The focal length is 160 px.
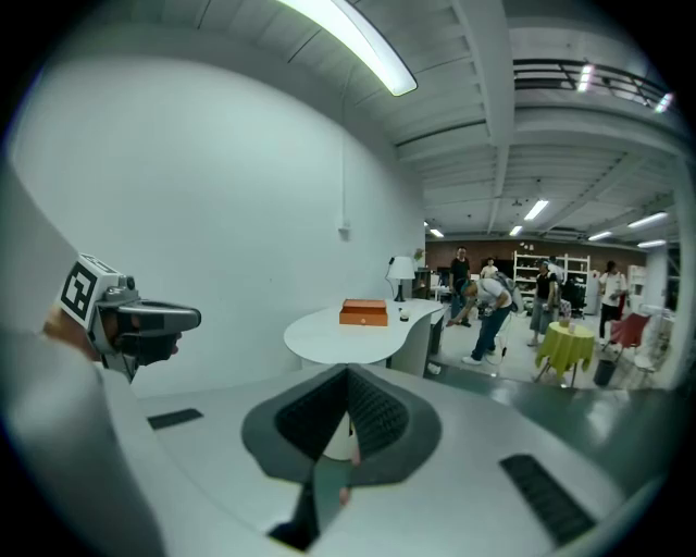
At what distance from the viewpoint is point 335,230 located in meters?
1.086

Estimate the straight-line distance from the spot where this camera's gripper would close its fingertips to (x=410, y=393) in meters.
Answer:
0.054

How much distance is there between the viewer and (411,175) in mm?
2084

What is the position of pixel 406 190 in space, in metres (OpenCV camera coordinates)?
(0.748, -1.189, 1.944)

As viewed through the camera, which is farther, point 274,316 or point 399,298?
point 399,298

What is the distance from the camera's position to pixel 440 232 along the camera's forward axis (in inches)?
192.45

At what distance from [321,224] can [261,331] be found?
709 mm

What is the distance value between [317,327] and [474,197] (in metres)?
3.883

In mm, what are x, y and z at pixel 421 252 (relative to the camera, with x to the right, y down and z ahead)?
(938, -365, 2022)

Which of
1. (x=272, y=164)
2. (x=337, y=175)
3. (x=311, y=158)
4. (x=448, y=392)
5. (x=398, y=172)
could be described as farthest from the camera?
(x=398, y=172)

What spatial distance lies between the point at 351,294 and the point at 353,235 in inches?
17.86

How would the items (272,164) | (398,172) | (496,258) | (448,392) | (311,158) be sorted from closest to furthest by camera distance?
(448,392) → (272,164) → (311,158) → (398,172) → (496,258)

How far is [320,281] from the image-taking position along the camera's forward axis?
1.023 m

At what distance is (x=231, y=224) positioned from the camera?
0.616 m

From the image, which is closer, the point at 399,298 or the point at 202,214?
the point at 202,214

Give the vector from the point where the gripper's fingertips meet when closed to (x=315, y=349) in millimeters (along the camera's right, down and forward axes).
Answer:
(-110, 188, 437)

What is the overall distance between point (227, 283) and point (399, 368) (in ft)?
4.599

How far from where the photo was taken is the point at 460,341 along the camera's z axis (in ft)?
8.295

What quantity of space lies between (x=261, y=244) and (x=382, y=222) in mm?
1160

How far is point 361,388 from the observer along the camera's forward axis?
8.7 cm

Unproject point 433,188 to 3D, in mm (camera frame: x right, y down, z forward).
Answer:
(1647, -1811, 2769)

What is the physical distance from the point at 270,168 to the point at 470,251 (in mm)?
5765

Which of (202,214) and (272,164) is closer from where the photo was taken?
(202,214)

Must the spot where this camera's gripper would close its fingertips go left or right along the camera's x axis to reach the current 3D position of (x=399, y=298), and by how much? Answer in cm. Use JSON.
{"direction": "right", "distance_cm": 41.8}

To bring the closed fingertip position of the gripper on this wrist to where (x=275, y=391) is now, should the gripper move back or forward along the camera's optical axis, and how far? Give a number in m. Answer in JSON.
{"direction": "back", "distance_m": 0.040}

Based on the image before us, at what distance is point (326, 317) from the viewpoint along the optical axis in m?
0.910

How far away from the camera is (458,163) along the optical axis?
1887 mm
